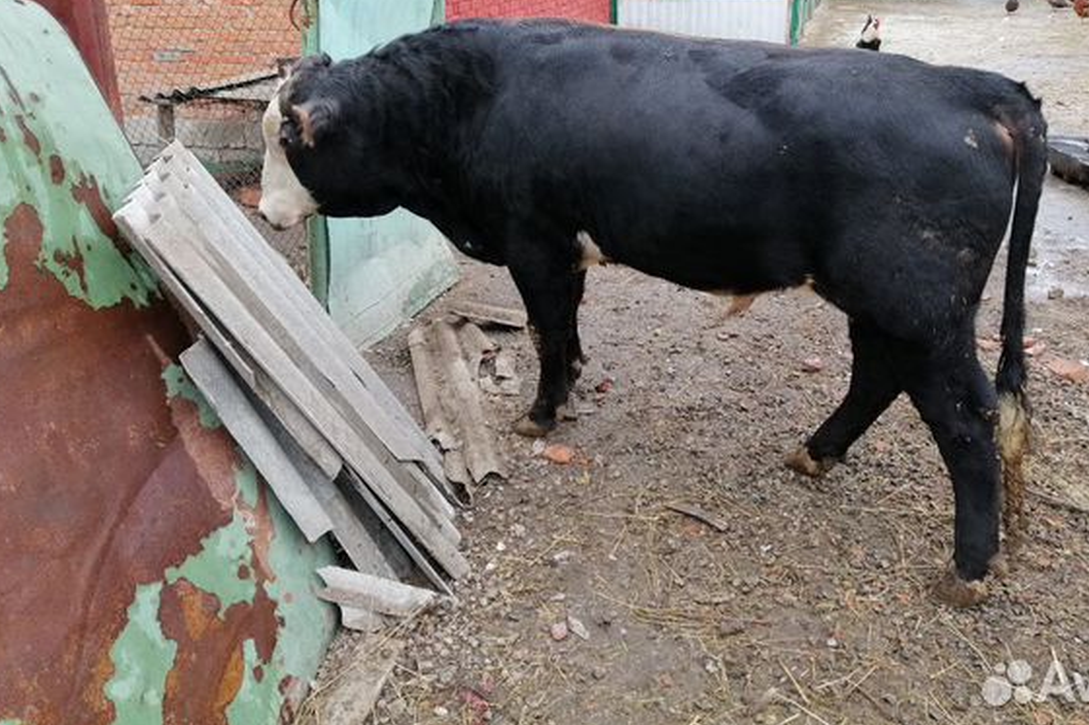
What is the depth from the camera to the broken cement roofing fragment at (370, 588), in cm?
275.2
